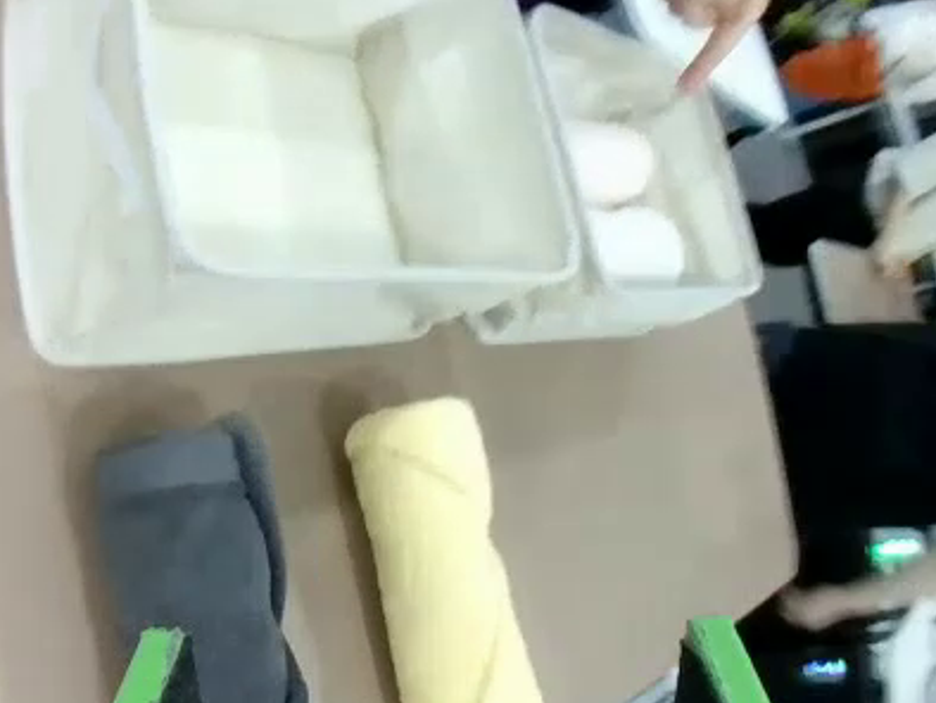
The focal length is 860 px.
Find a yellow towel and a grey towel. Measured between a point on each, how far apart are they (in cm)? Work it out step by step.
Yellow towel: at (466, 682), depth ≈ 46.0 cm
Grey towel: at (186, 499), depth ≈ 34.3 cm
Gap in the image plane ≈ 16.7 cm
Depth gap = 46.0 − 34.3 = 11.7 cm
Distance = √(gap in the image plane² + depth gap²) = √(16.7² + 11.7²) = 20.4 cm
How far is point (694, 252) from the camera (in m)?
0.765
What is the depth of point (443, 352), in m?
0.583
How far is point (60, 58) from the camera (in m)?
0.362
